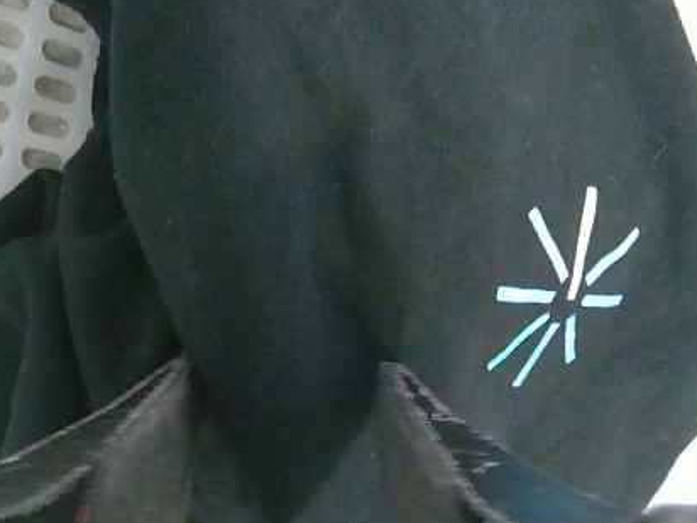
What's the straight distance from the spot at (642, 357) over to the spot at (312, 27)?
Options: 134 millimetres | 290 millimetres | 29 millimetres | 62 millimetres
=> 134 millimetres
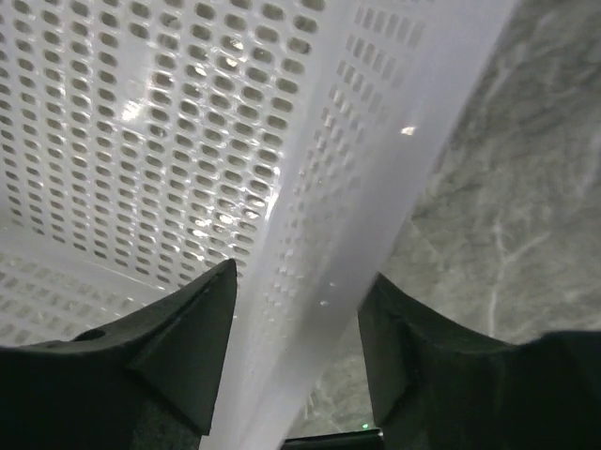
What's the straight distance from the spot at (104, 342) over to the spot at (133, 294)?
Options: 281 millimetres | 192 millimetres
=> 192 millimetres
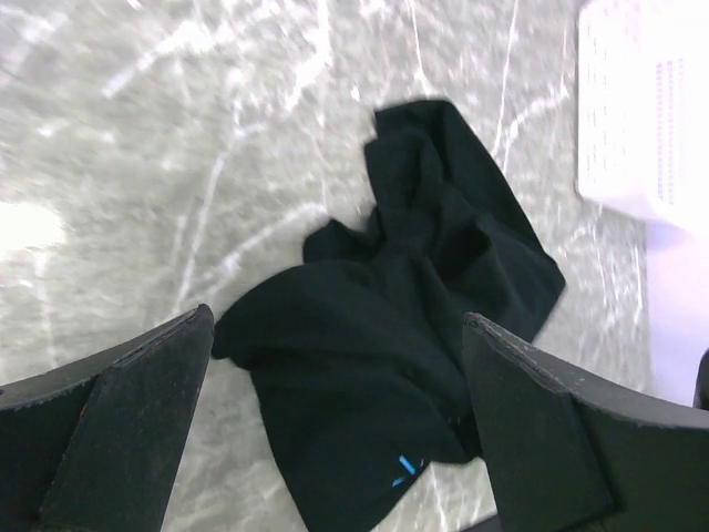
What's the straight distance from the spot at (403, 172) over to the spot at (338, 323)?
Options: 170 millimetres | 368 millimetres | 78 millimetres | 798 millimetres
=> 170 millimetres
